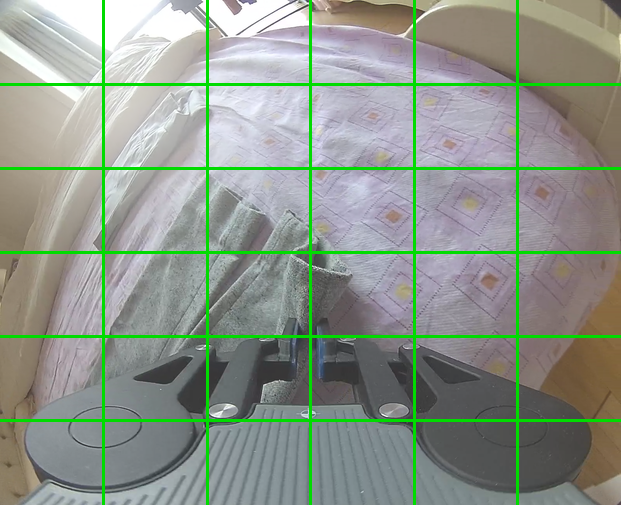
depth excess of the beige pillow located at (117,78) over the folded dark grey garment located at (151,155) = 34.9 centimetres.
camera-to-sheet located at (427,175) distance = 20.8 centimetres.
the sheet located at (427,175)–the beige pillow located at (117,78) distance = 120.5 centimetres.
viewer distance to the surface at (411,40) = 24.8 centimetres.
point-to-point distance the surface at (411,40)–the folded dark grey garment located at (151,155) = 44.1 centimetres.
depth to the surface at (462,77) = 21.9 centimetres.
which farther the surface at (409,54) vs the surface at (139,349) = The surface at (139,349).
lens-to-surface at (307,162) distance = 27.8 centimetres.
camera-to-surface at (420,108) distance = 23.3 centimetres.
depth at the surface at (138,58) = 76.6 centimetres.
